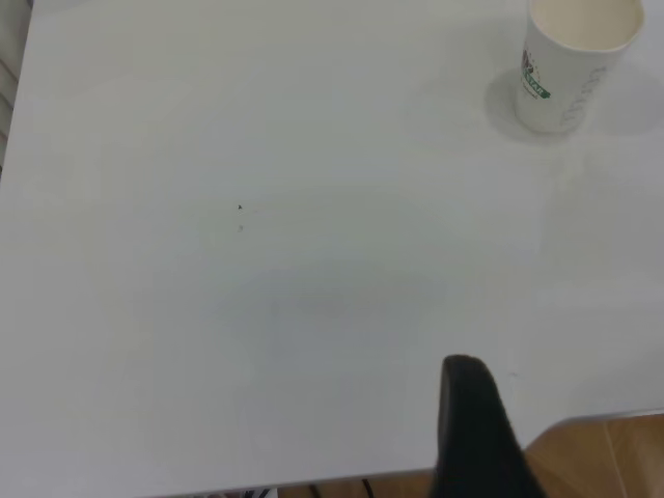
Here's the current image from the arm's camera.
Q1. Determine whether the surface at (583, 288) is positioned at a distance of less than 30 cm from the camera. Reply YES or NO.
A1. NO

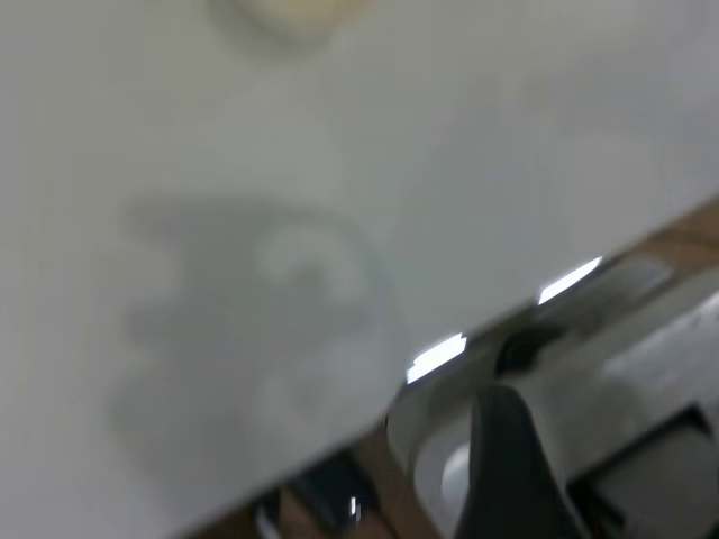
Q2. Determine whether the surface at (478, 185) is positioned at a distance of less than 29 cm from the camera. Reply YES or NO.
A2. NO

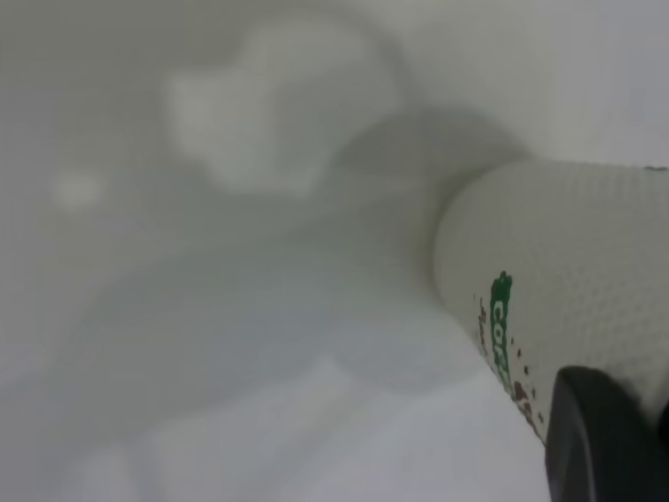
Q3. Determine whether the surface at (304, 151) is positioned at a distance of less than 40 cm from the camera. Reply YES or NO.
A3. YES

